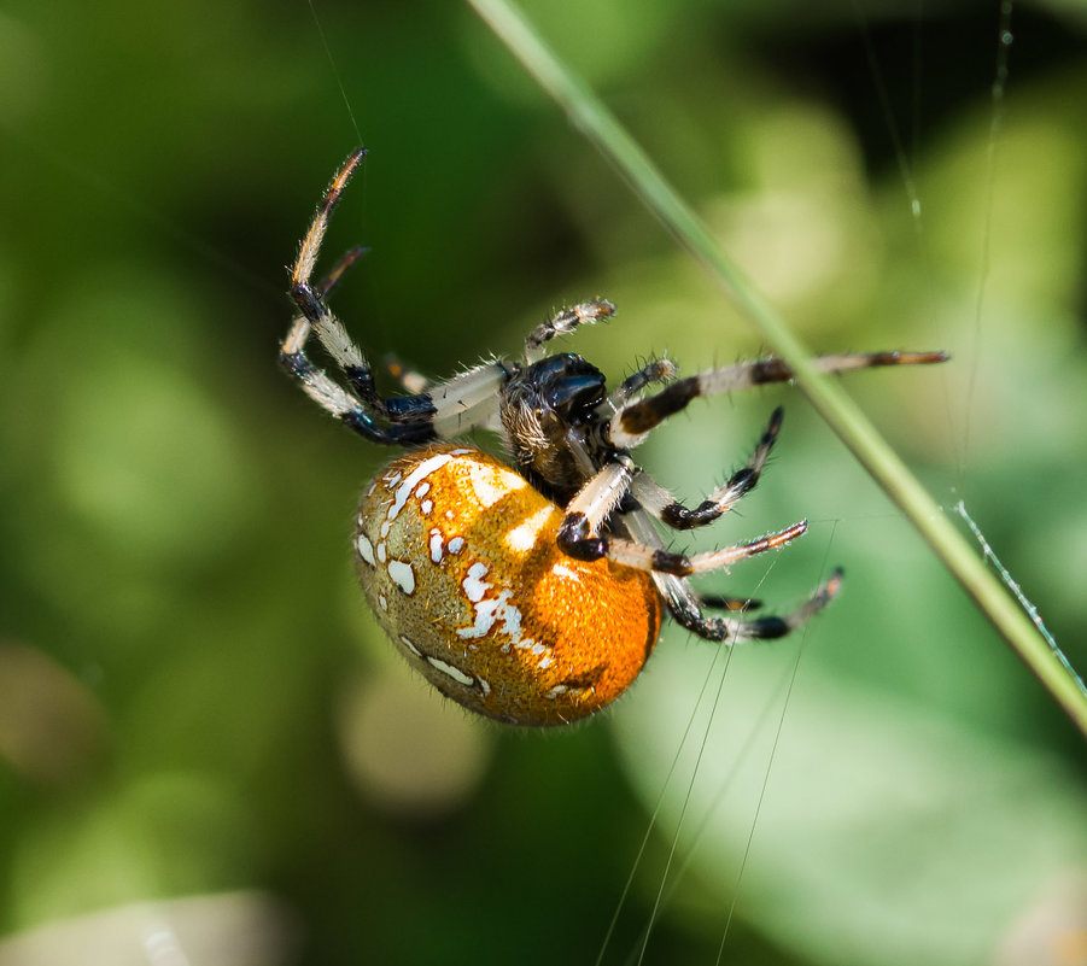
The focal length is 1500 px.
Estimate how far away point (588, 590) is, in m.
0.054
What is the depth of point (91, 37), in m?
0.078
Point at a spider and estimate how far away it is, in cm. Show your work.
Position in the image: (536, 520)
Edge pixels: (285, 346), (777, 636)
Apparent size = √((777 − 285)² + (636 − 346)²) = 571 px
Physical size ≈ 2.1 cm
Distance = focal length × physical size / apparent size = 1500 × 2.1 / 571 = 5.5 cm
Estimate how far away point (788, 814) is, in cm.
6.6
